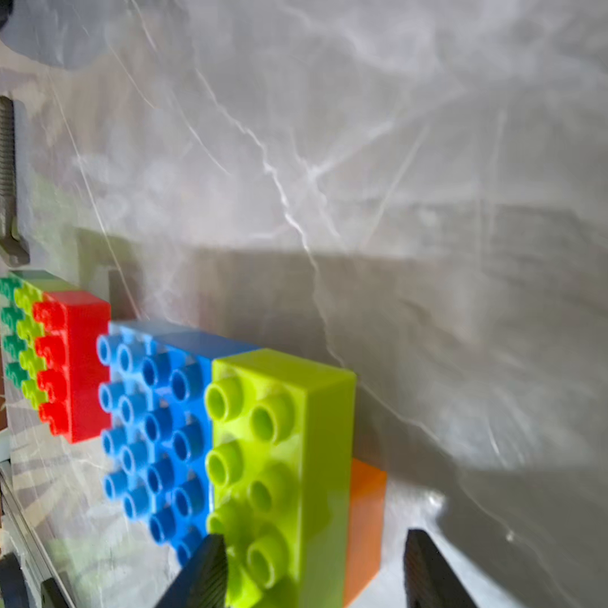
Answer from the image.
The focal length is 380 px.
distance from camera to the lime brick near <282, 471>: 0.08 m
